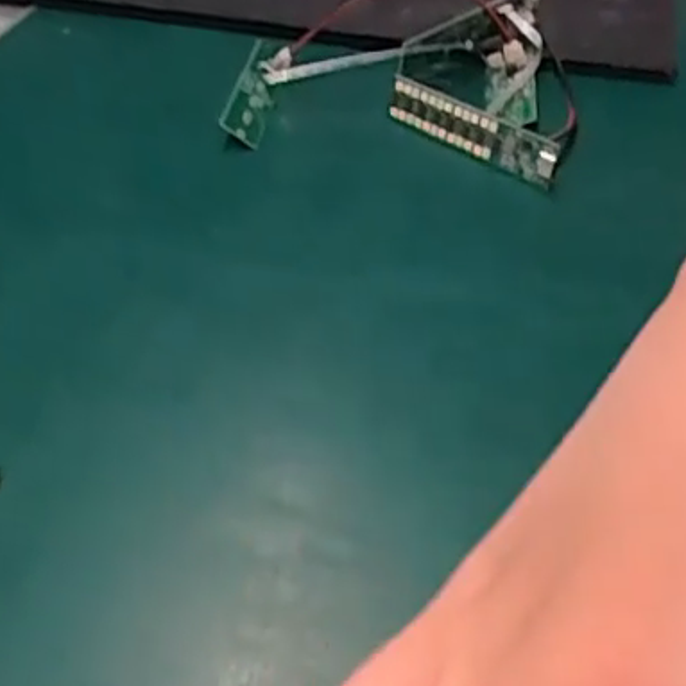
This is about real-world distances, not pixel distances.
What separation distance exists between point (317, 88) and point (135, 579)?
25.7cm

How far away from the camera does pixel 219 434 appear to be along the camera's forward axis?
0.271m

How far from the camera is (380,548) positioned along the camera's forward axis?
0.244 metres

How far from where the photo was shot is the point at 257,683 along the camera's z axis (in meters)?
0.217

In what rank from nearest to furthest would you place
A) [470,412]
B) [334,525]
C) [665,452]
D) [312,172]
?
[665,452], [334,525], [470,412], [312,172]

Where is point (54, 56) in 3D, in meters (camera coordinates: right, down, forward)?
(-0.127, -0.127, 0.455)

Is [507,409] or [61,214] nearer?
[507,409]

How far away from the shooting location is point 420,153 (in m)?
0.404

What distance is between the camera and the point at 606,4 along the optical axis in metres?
0.512

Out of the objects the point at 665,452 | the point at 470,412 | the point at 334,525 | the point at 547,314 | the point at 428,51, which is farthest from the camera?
the point at 428,51

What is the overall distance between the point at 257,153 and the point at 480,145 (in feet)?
0.283

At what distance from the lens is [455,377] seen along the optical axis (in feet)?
0.971

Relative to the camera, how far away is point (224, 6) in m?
0.500

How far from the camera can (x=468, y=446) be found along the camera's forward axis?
0.275 m

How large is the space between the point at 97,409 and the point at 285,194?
0.406 ft

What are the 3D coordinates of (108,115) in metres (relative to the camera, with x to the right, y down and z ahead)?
(-0.093, -0.090, 0.406)

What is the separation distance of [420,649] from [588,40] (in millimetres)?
381

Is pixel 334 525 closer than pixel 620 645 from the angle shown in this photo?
No

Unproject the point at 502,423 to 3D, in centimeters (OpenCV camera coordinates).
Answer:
(4.4, 2.2, 28.3)

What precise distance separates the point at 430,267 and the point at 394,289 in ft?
0.066

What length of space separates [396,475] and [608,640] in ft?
0.433

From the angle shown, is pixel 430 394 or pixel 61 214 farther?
pixel 61 214

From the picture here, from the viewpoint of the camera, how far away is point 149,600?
0.233 metres
